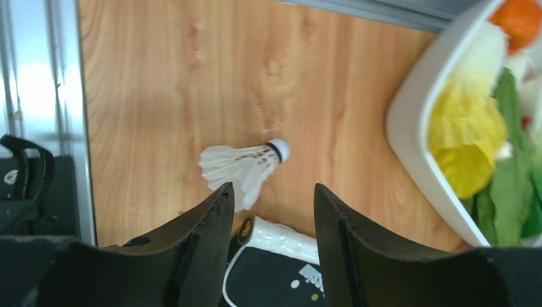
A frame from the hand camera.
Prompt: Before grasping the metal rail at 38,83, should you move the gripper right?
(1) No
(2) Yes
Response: 1

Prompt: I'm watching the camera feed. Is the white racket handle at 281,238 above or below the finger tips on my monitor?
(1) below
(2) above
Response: 1

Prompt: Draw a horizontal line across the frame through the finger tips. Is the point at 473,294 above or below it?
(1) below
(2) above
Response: 1

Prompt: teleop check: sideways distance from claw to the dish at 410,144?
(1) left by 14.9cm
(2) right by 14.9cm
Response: 2

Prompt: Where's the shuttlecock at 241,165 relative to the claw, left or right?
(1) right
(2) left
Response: 2

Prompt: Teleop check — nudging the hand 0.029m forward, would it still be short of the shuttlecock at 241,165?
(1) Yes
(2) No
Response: 1

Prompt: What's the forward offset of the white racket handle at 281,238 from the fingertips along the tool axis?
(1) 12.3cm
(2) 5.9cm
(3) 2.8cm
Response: 3

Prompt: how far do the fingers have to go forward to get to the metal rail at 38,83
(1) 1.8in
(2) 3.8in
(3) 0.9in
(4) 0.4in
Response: 2

